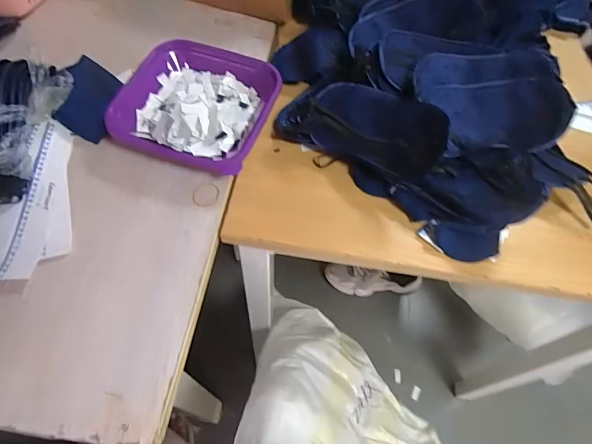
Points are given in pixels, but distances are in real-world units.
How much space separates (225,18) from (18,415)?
0.599 meters

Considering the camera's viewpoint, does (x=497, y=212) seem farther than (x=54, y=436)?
Yes

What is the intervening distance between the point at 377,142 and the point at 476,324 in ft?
3.119

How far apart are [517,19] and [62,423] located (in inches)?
29.20

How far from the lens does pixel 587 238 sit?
1.607ft

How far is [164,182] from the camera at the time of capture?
1.640 ft

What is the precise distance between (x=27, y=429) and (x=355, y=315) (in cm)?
94.6

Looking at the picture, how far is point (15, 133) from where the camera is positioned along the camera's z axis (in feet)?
1.458

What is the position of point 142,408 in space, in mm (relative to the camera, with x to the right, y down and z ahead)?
(-140, 169, 371)

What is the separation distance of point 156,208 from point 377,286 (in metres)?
0.866

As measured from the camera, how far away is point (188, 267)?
44.4 centimetres

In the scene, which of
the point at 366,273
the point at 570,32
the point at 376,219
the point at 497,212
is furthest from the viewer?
the point at 366,273

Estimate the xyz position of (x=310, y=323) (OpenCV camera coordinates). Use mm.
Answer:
(29, 205, 828)

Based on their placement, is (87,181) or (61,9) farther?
(61,9)

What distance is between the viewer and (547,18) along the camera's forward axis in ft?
2.052

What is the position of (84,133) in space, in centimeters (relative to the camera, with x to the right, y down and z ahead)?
(-27.0, -11.3, 52.2)

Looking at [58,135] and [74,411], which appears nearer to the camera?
[74,411]

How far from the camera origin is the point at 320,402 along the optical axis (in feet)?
1.874

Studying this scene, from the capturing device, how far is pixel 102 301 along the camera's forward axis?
42.3 centimetres

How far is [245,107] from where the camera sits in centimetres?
54.7

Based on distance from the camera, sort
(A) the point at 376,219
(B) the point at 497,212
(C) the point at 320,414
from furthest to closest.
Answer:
(C) the point at 320,414 > (A) the point at 376,219 > (B) the point at 497,212

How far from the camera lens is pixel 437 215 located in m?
0.475

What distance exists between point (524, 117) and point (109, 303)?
52.1cm
